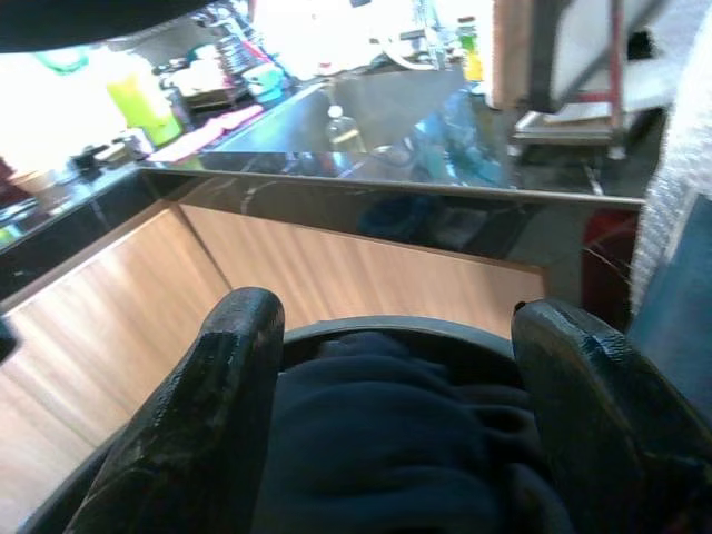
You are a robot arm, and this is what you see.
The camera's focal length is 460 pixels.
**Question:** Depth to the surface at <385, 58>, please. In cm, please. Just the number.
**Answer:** 111.1

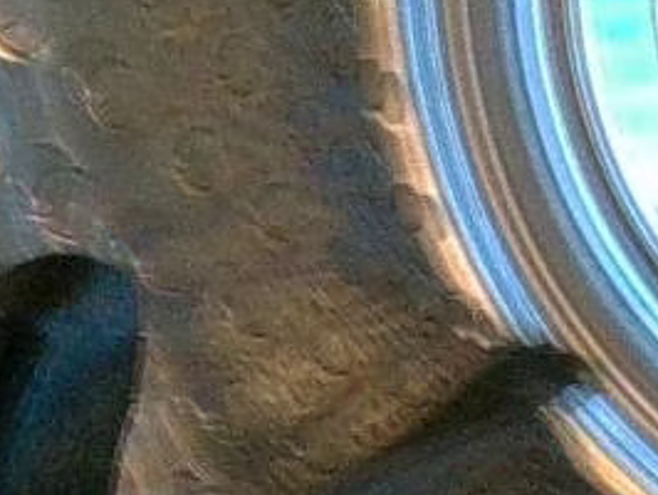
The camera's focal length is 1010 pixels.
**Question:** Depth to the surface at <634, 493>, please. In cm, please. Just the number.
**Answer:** 45.5

